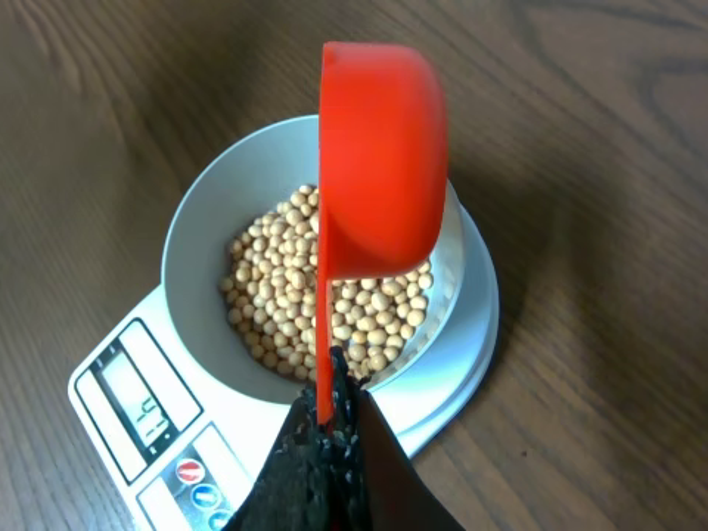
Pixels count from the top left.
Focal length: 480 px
Q1. Am I right that the spot at pixel (671, 220) is closer to the camera than the spot at pixel (30, 297), or not? Write 1 for yes and 0 for no.
A1. 1

Q2. What's the z-distance of the spot at pixel (567, 285) from the camera?
A2. about 24.5 cm

Q3. How much distance lies between the spot at pixel (701, 444) and the spot at pixel (3, 134), point to point?
A3. about 48.0 cm

Q4. Is the spot at pixel (227, 167) nearer the camera than the spot at pixel (311, 484), or is it the reverse?
A4. the spot at pixel (311, 484)

Q5. How far back from the lens is the spot at pixel (3, 134)?
A5. about 35.4 cm

Q6. From this vantage point, how far off is the spot at pixel (701, 444)?
A6. about 21.4 cm

